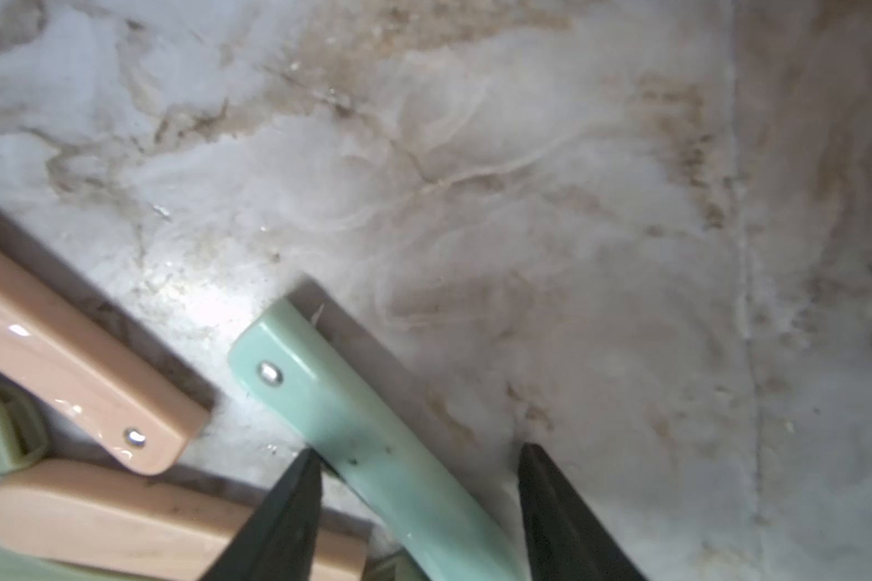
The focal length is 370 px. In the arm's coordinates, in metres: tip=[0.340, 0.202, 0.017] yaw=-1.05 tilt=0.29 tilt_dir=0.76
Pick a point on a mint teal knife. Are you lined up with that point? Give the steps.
Mint teal knife: pixel (336, 413)
Going straight down, the gripper lands at: (423, 466)
Offset right in the picture: about -0.019 m
Offset up in the picture: about 0.019 m
Picture right, in the arm's axes = (cos(yaw), sin(yaw)) = (cos(-1.05), sin(-1.05)) = (0.498, -0.867)
Picture up, in the arm's axes = (-sin(yaw), cos(yaw)) = (0.867, 0.498)
Move = offset right * picture right + offset up * picture up = -0.019 * (0.498, -0.867) + 0.019 * (0.867, 0.498) = (0.007, 0.026) m
Goal = tip + move = (0.340, 0.202) + (0.007, 0.026) = (0.347, 0.228) m
Length of the move = sqrt(0.007^2 + 0.026^2) = 0.027 m
Lined up (within 0.02 m)? 0.027 >= 0.02, so no
